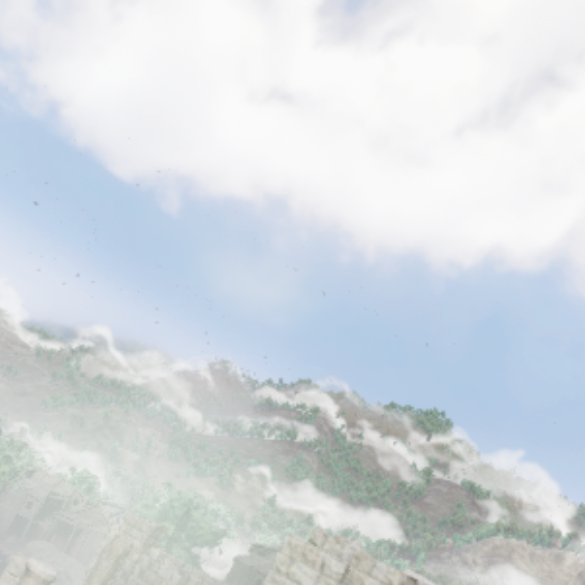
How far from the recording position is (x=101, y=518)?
73.5 meters

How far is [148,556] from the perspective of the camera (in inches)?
886

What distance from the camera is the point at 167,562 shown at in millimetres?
22407

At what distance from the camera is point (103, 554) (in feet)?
71.9

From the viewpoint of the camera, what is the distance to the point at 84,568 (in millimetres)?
64487

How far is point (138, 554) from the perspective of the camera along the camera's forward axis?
22.4 meters
